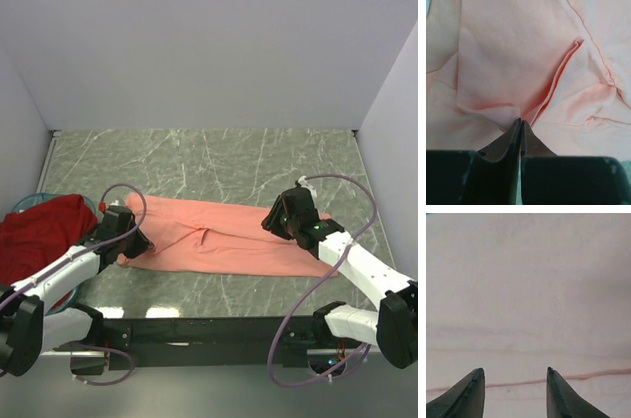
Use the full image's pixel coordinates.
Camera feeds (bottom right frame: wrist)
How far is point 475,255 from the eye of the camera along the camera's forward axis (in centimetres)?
24.8

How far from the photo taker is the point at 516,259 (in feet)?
0.765

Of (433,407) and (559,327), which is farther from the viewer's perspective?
(559,327)

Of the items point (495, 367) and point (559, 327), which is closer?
point (559, 327)

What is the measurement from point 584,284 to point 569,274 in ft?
0.041

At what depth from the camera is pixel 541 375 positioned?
0.236 meters

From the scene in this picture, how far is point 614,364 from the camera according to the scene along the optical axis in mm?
212

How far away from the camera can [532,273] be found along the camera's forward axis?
230 millimetres

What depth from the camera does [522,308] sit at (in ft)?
0.775

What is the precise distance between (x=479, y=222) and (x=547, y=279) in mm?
70

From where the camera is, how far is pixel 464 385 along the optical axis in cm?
12.0

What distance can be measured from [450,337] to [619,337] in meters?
0.143

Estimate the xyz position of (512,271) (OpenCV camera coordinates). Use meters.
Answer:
(-0.012, -0.033, 0.236)

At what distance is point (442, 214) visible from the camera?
252 mm

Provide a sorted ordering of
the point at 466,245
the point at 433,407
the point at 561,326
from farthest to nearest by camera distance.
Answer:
1. the point at 466,245
2. the point at 561,326
3. the point at 433,407

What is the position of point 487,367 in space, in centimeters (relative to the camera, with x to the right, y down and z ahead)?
(-3.4, 4.4, 25.6)

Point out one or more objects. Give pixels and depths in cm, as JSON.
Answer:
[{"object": "pink cloth", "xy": [581, 285], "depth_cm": 21.5}]

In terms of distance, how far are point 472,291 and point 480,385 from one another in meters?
0.128
